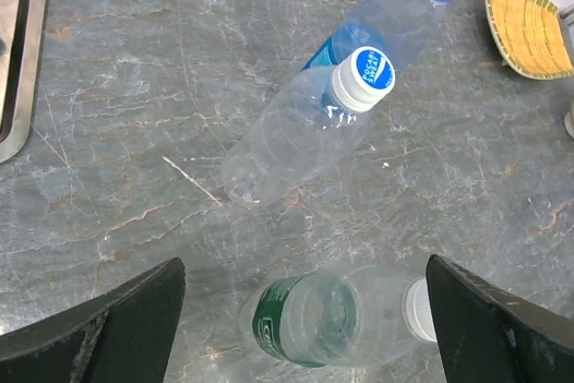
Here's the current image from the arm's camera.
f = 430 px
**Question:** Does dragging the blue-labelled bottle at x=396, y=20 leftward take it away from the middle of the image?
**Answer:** no

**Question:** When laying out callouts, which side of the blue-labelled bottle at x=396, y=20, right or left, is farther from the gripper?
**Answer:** right

